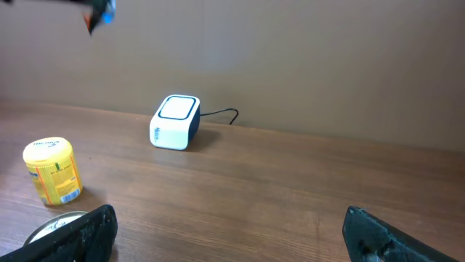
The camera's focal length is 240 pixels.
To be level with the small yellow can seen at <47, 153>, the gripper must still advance 21.0 cm.
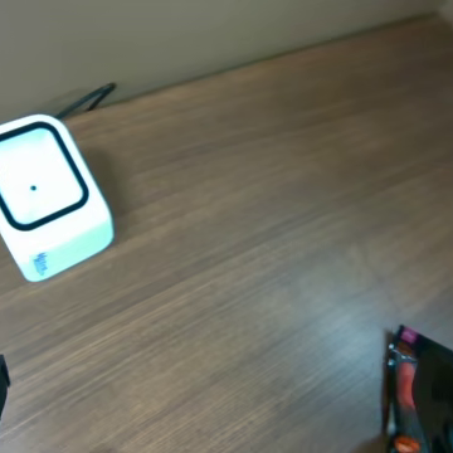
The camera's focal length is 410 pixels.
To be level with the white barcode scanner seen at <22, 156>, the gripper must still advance 26.8 cm.
